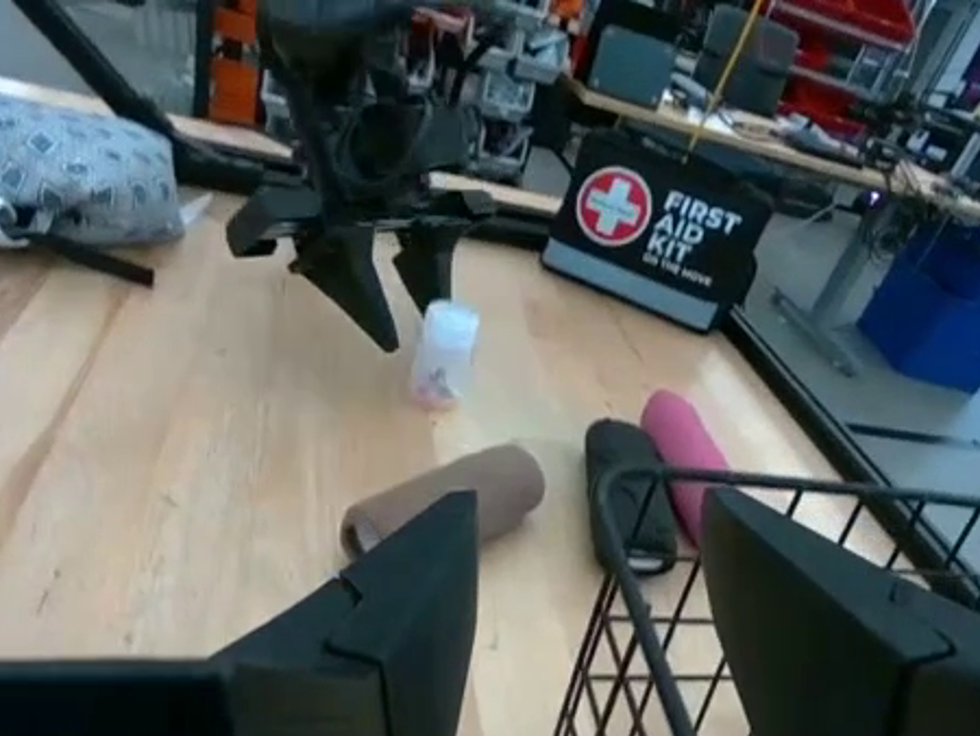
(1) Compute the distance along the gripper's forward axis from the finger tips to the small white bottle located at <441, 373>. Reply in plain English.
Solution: 12.2 inches.
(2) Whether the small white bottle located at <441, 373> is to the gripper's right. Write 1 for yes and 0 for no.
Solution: 0
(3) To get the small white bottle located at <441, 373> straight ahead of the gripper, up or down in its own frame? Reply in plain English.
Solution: Go down.
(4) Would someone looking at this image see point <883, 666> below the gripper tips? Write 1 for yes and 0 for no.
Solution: 1.
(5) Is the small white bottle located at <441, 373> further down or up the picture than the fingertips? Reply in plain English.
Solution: The small white bottle located at <441, 373> is further up in the picture.
